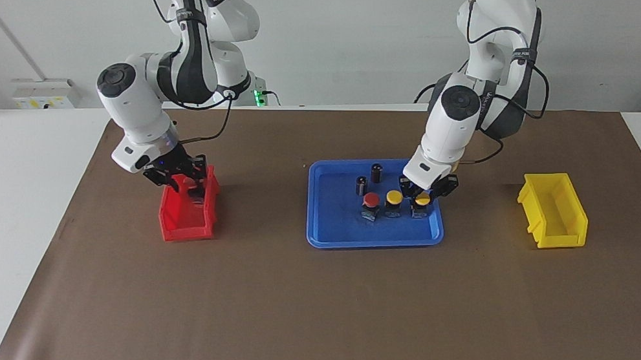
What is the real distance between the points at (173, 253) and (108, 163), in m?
0.373
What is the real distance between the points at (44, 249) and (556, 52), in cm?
206.0
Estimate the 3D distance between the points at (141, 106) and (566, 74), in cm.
192.9
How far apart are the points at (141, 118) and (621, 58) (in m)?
2.091
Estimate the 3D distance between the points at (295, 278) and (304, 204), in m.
0.202
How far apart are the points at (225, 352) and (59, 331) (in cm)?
35.8
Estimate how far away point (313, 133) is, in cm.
118.5
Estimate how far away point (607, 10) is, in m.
1.691
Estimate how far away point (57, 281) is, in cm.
90.4
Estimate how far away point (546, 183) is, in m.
1.031
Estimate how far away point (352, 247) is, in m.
0.958
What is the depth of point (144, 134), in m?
0.760
